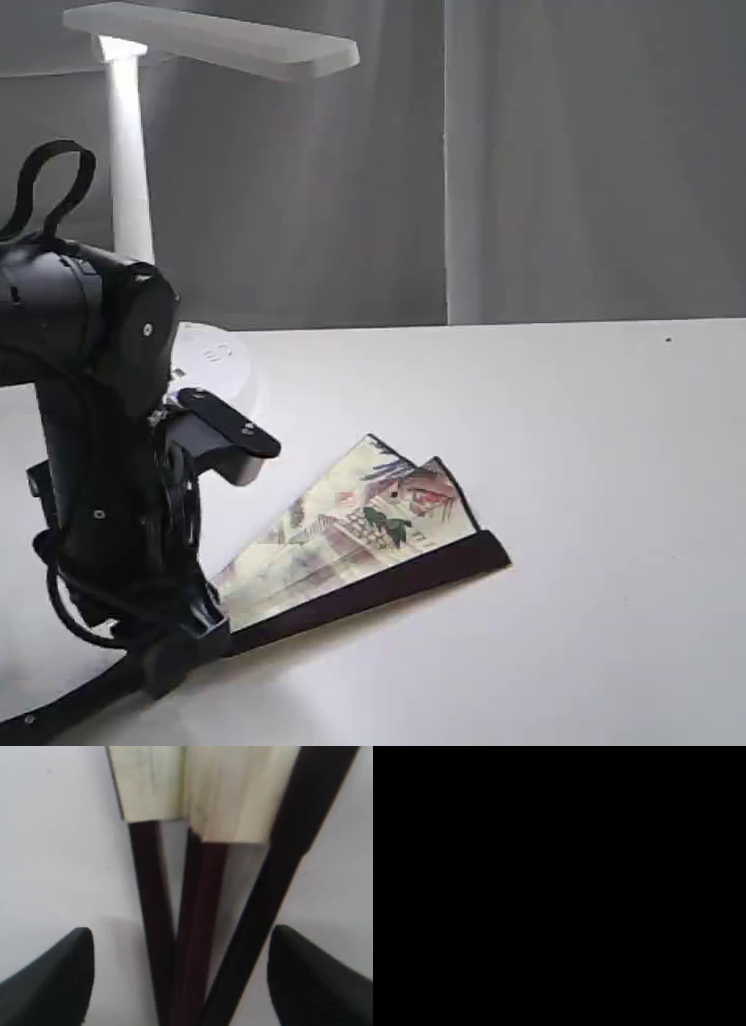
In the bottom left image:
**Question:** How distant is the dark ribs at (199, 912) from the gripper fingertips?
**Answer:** I'd put it at 0.021 m.

